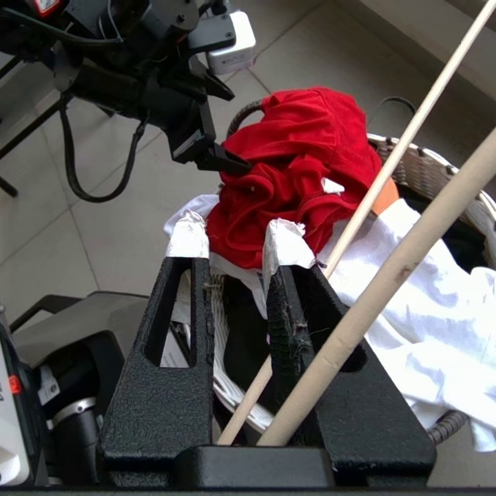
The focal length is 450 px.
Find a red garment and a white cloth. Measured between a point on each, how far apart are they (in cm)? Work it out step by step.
Red garment: at (304, 145), depth ≈ 46.6 cm
White cloth: at (463, 342), depth ≈ 38.0 cm
Difference across the image ≈ 22.0 cm
Depth difference = 46.6 − 38.0 = 8.6 cm
Total distance = √(difference across the image² + depth difference²) = √(22.0² + 8.6²) = 23.6 cm
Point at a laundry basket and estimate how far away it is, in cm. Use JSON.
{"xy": [424, 173], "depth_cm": 49.9}
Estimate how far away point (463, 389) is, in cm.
36.0
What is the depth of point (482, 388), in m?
0.359
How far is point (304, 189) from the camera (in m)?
0.452
